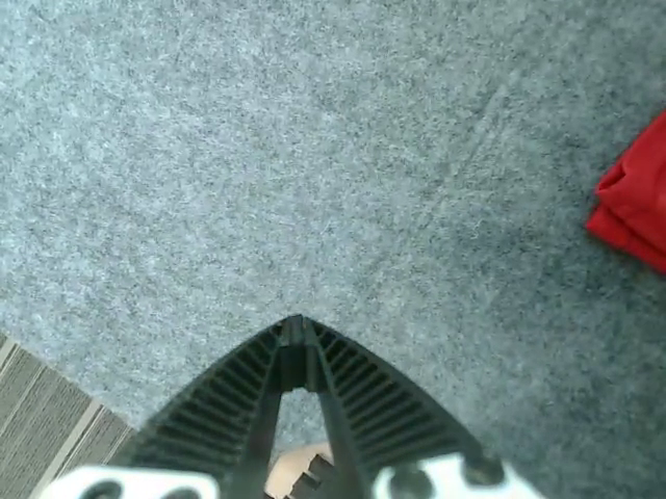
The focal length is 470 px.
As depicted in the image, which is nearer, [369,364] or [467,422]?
[369,364]

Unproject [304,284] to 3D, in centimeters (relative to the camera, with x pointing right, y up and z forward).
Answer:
(-1.4, -1.6, 23.0)

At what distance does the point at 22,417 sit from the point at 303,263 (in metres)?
1.22

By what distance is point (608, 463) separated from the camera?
223 millimetres

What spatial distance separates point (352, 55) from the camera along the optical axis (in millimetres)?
216

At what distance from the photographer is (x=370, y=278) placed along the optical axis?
0.23 m

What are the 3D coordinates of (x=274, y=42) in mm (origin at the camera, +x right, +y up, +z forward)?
(-27, 97, 219)

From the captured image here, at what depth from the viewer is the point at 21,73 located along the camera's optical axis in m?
0.23

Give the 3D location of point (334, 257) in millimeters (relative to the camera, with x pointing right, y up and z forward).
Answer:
(1, -3, 226)

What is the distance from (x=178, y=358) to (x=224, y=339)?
0.089 feet

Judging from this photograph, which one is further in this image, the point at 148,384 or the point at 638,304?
the point at 148,384

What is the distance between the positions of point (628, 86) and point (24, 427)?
4.456 feet

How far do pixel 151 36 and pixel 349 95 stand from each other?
0.325 feet

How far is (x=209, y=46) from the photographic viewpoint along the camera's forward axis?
0.731ft

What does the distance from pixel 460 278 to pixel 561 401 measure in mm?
75

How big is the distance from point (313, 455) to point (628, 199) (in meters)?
0.19

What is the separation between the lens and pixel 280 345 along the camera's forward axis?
0.12 meters

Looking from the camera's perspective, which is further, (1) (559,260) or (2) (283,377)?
(1) (559,260)

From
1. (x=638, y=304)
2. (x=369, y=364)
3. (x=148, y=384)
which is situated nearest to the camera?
(x=369, y=364)

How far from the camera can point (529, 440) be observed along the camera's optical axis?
0.730 ft

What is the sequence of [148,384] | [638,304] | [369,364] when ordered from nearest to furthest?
[369,364] → [638,304] → [148,384]

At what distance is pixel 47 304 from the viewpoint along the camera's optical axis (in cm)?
24.7

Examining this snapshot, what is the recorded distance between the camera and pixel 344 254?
0.23 m
